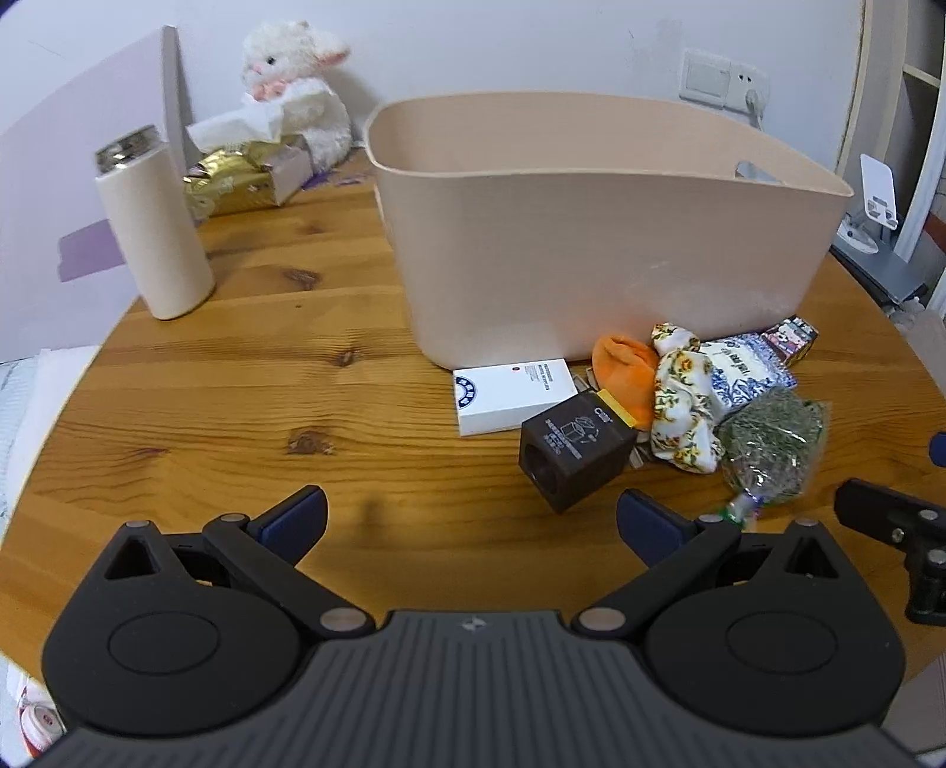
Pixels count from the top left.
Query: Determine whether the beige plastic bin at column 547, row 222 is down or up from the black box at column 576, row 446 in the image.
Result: Up.
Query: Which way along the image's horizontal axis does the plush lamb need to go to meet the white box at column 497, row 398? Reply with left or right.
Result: Right.
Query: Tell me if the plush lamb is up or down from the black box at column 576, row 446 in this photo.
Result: Up.
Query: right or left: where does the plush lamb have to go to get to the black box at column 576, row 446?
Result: Right.
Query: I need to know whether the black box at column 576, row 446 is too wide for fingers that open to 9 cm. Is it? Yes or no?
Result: No.
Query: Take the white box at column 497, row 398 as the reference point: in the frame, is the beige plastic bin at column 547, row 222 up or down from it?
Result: Up.
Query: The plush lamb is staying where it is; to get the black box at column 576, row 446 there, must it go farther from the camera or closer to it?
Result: Farther.
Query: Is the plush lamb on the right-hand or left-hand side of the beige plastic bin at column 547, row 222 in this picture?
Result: Left.
